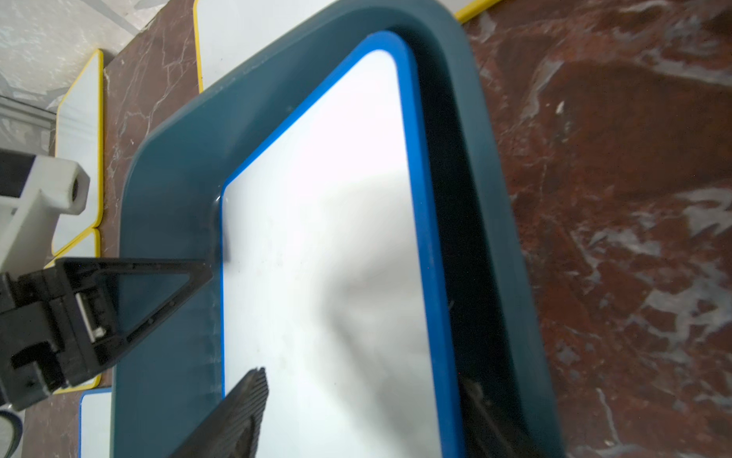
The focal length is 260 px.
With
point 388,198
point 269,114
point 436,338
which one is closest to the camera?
point 436,338

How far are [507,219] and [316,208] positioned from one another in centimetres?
8.9

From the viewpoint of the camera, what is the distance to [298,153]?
148 millimetres

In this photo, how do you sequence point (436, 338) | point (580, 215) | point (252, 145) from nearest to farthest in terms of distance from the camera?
point (436, 338)
point (580, 215)
point (252, 145)

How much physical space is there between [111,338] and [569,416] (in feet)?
0.80

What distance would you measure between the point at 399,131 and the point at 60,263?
0.20 meters

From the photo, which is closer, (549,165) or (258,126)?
(549,165)

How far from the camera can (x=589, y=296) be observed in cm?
12.6

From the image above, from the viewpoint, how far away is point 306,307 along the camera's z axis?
0.14 meters

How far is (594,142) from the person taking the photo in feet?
0.43

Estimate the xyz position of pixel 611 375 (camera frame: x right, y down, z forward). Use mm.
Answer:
(106, 59, 120)

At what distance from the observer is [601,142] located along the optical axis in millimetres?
129

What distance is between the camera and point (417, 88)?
97 mm

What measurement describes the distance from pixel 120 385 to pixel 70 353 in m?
0.06

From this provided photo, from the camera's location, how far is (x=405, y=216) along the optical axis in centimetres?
10.3

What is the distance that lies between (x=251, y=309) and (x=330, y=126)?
0.14m

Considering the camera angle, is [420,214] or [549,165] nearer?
[420,214]

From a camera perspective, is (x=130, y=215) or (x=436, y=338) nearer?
(x=436, y=338)

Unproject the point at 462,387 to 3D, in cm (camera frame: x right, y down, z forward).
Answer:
(3.0, 4.6, 8.3)

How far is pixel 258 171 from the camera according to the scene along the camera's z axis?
182 mm

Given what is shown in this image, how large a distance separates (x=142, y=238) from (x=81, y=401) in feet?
1.19

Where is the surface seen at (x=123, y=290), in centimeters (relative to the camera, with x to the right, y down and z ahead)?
(-16.8, 4.0, 17.5)

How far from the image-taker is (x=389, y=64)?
0.335 ft
